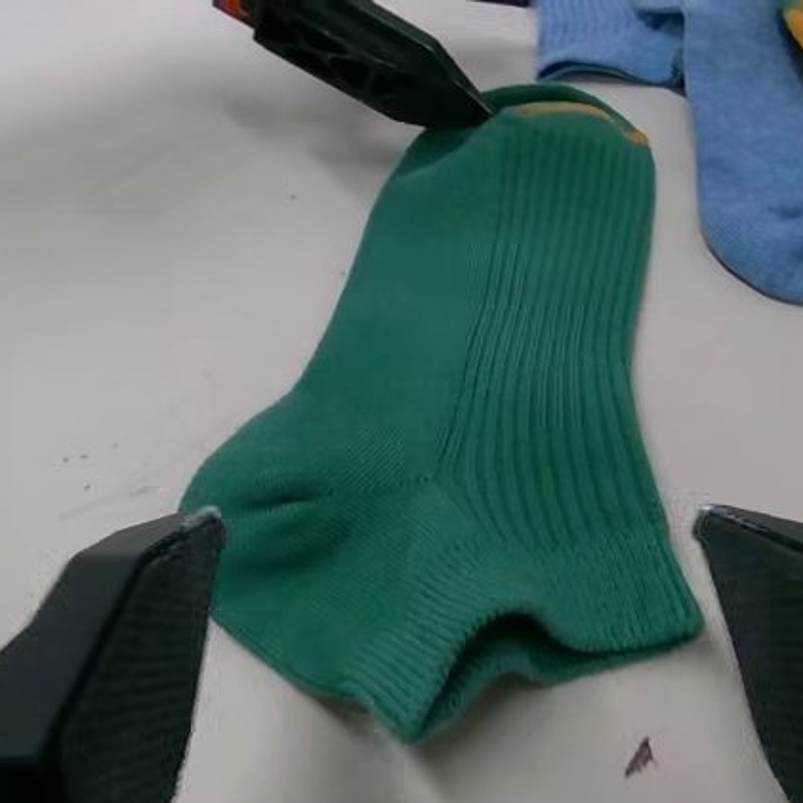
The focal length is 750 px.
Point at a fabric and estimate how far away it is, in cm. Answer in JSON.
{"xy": [445, 514], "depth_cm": 14.7}
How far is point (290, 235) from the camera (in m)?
0.223
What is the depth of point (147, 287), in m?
0.217
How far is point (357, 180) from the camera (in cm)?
23.9
